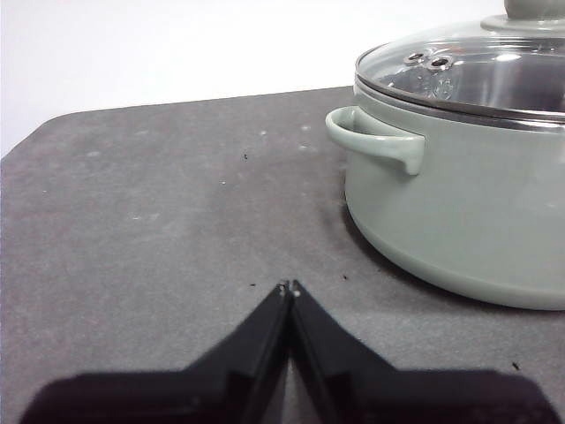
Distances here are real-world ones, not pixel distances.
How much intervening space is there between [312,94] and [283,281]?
49.5cm

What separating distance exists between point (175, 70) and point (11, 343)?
22.35 inches

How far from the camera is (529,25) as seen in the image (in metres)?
0.261

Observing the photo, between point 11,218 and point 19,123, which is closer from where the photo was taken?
point 11,218

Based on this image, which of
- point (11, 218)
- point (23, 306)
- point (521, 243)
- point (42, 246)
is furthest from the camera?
point (11, 218)

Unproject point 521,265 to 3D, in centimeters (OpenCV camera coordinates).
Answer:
(13.4, 3.1, 23.3)

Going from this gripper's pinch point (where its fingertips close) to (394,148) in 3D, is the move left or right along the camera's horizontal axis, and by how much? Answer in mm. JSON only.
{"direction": "right", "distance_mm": 61}

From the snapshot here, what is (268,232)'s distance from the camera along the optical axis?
1.214 feet

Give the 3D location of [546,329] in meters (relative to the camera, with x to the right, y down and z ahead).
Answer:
(0.165, 0.075, 0.258)

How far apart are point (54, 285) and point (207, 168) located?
0.224 metres

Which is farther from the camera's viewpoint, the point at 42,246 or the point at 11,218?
the point at 11,218

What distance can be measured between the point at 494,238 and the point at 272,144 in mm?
362

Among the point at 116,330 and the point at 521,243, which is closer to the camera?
the point at 521,243

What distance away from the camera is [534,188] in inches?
8.25

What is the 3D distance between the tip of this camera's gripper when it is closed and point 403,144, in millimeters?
136

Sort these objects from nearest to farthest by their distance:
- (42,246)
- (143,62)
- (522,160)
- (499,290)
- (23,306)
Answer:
(522,160), (499,290), (23,306), (42,246), (143,62)

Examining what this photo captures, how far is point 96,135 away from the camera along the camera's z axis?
2.045ft

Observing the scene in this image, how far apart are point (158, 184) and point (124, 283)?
173 mm

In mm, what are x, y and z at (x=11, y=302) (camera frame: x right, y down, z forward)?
(-214, 69, 310)

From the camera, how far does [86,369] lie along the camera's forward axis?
9.99 inches

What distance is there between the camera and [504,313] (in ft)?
0.890

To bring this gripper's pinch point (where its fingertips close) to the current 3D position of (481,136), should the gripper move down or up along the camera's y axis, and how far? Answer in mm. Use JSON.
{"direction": "up", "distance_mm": 67}

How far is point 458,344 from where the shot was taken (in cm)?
25.3

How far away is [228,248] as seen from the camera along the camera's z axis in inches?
13.87

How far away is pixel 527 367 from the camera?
0.778 feet

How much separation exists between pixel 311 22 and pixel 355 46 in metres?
0.096

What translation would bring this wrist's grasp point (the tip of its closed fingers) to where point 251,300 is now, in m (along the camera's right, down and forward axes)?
(-0.028, 0.038, 0.164)
